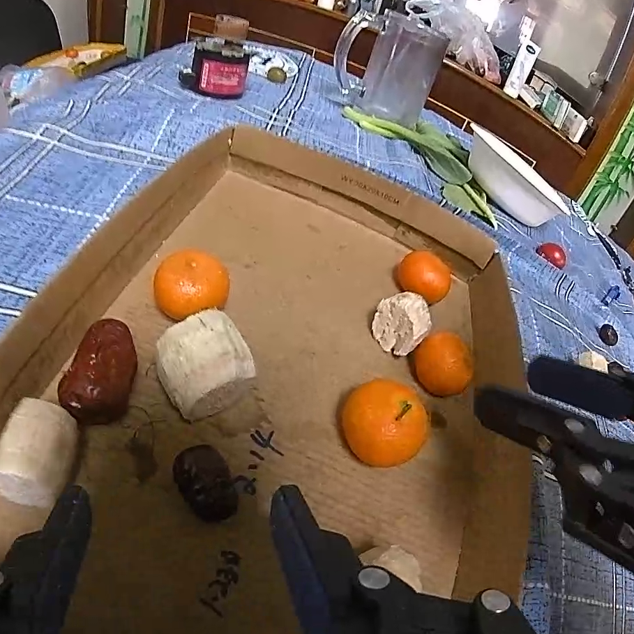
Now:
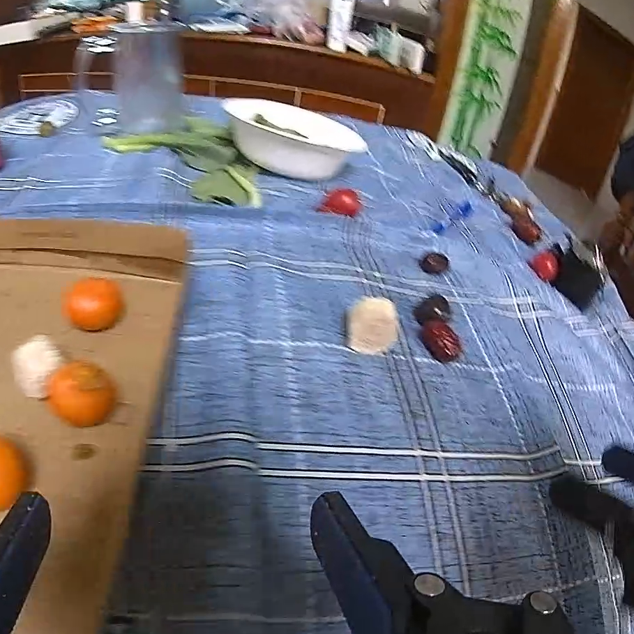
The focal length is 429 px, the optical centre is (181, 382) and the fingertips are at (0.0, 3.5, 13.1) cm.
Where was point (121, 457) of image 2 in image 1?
[460, 432]
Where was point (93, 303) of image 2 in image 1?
[436, 279]
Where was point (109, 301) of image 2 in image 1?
[445, 281]
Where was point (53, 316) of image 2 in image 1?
[377, 273]
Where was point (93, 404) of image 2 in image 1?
[464, 378]
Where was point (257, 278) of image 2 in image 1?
[517, 302]
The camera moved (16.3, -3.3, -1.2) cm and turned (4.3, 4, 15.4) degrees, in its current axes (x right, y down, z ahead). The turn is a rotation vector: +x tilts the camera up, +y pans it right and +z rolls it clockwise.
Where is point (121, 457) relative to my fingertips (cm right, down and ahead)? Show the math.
Same point in image 1: (460, 432)
Lens distortion: too large to triangulate
Depth by eye ≈ 20.4 cm
Right of the camera = (x - centre x) · depth / focal length = (121 - 181) · 20.4 / 429 = -2.9 cm
Down from the camera = (y - centre y) · depth / focal length = (457 - 382) · 20.4 / 429 = 3.6 cm
From the fingertips = (right, down, depth) - fingertips = (-2.9, 3.6, 20.4) - (0.0, 3.5, 13.1) = (-2.9, 0.1, 7.3) cm
Between the fingers? no
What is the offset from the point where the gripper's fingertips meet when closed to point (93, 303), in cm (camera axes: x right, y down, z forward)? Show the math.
Same point in image 1: (436, 279)
Lens distortion: too large to triangulate
Depth by eye ≈ 23.8 cm
Right of the camera ≈ -5.1 cm
Down from the camera ≈ -4.5 cm
From the fingertips = (right, down, depth) - fingertips = (-5.1, -4.5, 23.8) - (0.0, 3.5, 13.1) = (-5.1, -8.0, 10.7) cm
Between the fingers? no
